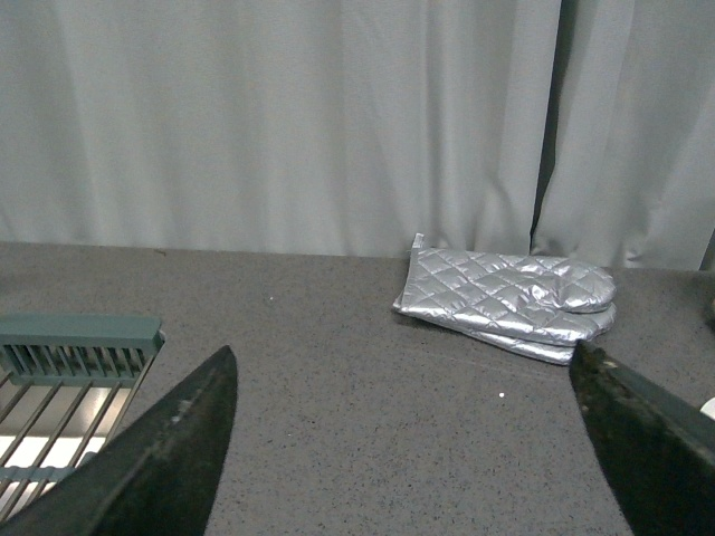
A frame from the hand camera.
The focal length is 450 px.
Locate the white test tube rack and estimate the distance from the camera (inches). There isn't a white test tube rack in this view.
